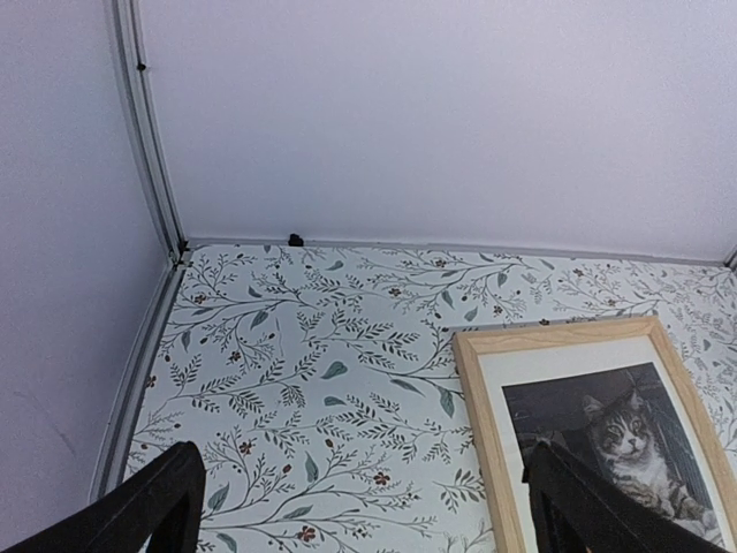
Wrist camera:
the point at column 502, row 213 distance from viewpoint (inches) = 22.5
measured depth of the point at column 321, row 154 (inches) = 19.8
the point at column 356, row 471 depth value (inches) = 13.7
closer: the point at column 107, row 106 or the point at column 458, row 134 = point at column 107, row 106
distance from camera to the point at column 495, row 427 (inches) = 14.7
